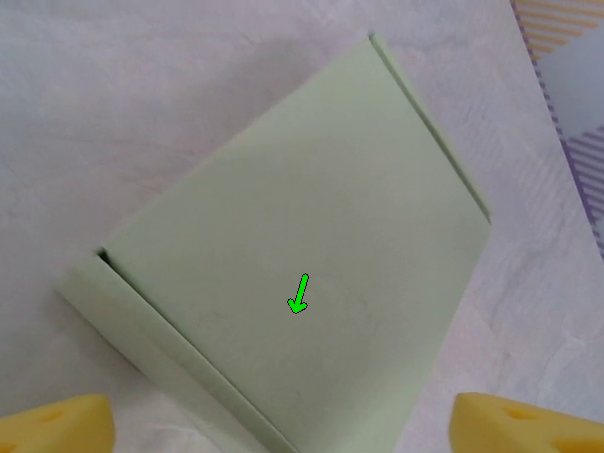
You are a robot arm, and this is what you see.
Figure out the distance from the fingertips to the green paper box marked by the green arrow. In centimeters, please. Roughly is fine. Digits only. 3
